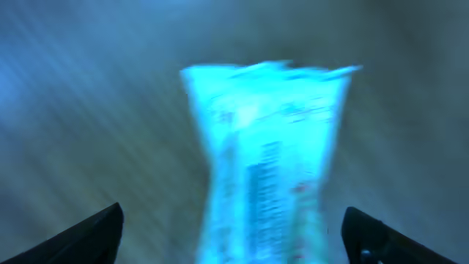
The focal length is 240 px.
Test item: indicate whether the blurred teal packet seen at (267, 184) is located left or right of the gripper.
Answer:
right
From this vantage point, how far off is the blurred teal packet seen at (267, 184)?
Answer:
0.118 meters
